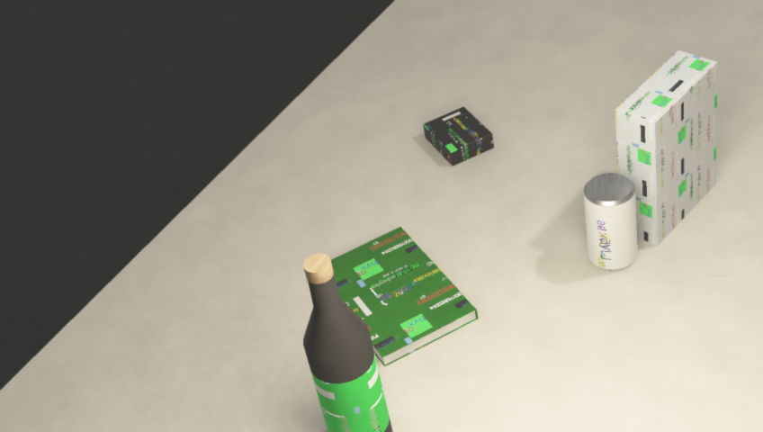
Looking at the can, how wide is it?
about 0.2 feet
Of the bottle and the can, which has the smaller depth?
the bottle
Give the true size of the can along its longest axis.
about 0.4 feet
